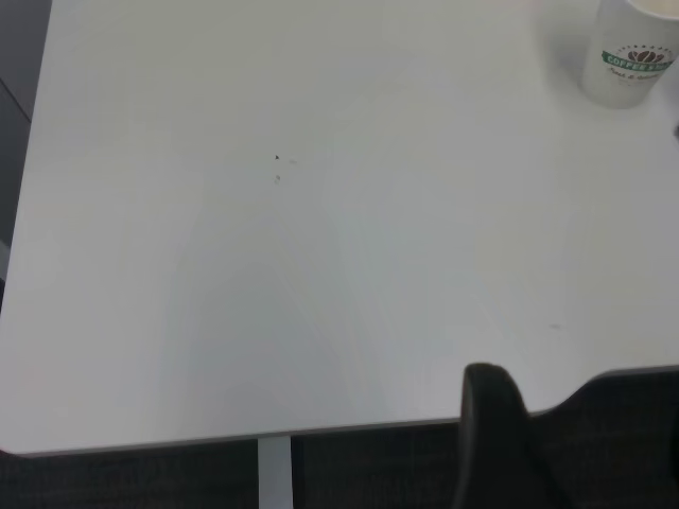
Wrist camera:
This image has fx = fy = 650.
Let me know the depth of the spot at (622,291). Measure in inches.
20.7 inches, roughly.

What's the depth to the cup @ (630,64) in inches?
It's 22.0 inches away.

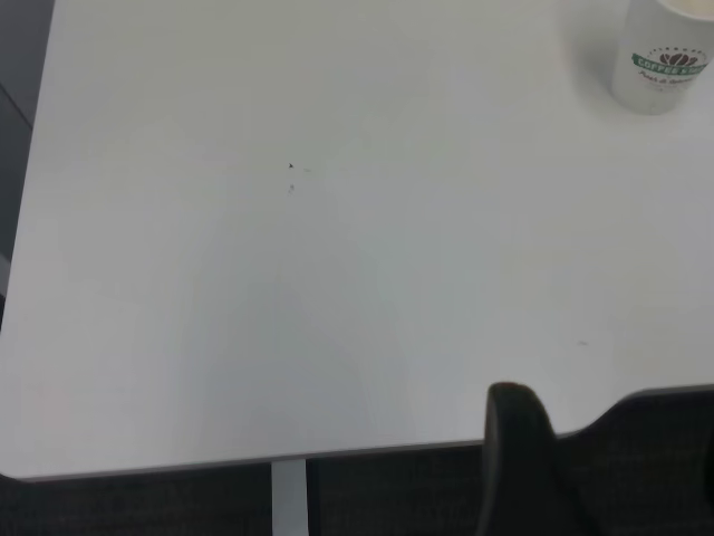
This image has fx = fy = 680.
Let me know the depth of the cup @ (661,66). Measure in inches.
22.0 inches, roughly.

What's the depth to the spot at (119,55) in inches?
It's 25.6 inches away.

